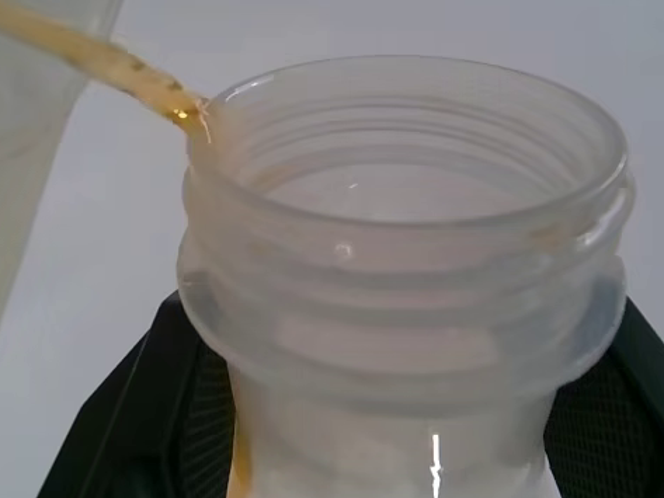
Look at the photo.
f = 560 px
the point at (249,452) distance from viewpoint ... 82 mm.
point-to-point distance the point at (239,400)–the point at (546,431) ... 43 mm.
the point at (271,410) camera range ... 73 mm.
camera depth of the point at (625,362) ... 67 mm.
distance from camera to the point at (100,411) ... 62 mm.
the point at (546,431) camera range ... 79 mm.
